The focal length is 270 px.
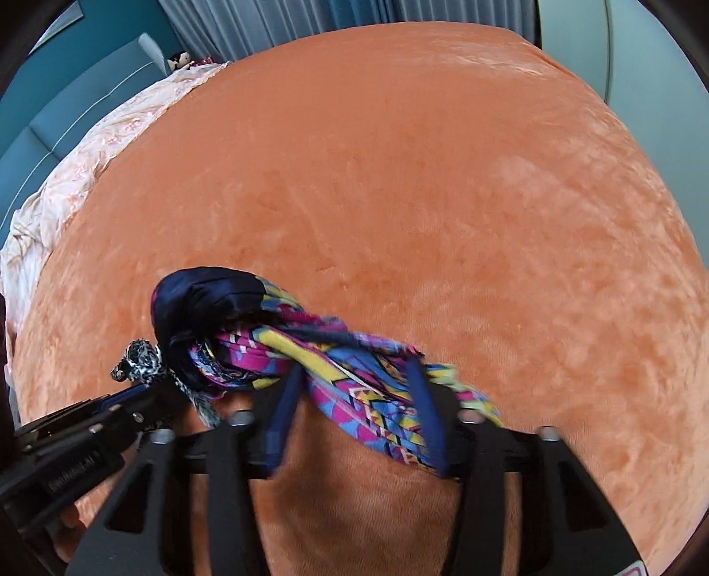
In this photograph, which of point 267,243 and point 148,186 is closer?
point 267,243

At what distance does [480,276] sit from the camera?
132mm

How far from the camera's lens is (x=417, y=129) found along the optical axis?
208 mm

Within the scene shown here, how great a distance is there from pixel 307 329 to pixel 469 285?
0.082 metres

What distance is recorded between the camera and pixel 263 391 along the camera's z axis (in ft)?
0.292

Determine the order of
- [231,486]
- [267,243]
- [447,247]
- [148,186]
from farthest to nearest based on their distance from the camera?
[148,186] > [267,243] > [447,247] > [231,486]

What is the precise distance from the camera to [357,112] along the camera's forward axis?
9.72 inches

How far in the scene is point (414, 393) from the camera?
90mm

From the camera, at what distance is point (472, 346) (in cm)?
11.7

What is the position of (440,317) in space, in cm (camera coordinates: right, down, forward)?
(4.0, 1.0, 12.7)

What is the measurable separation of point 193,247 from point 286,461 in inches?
7.14

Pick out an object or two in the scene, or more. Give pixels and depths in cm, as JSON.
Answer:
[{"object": "multicoloured scarf", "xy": [355, 381], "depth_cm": 10.4}]

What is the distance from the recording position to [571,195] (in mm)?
140

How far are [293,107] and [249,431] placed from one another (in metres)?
0.377

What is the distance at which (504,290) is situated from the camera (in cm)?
12.5

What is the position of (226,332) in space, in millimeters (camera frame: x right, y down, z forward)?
(-60, 16, 117)

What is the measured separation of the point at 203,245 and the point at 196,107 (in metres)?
0.691

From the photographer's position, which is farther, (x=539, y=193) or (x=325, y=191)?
(x=325, y=191)
